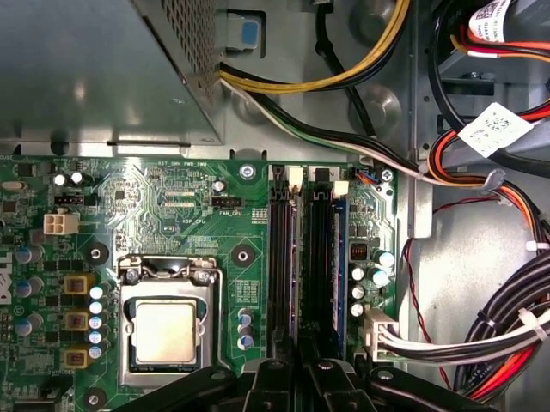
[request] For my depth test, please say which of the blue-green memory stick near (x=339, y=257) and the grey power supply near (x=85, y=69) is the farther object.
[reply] The blue-green memory stick.
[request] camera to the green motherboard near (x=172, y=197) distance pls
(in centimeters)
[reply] 17.5 centimeters.
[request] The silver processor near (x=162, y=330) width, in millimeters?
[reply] 31 millimeters.
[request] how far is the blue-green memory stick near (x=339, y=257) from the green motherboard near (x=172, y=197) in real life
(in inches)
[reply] 3.5 inches.
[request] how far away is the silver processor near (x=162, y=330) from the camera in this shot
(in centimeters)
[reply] 16.9 centimeters.
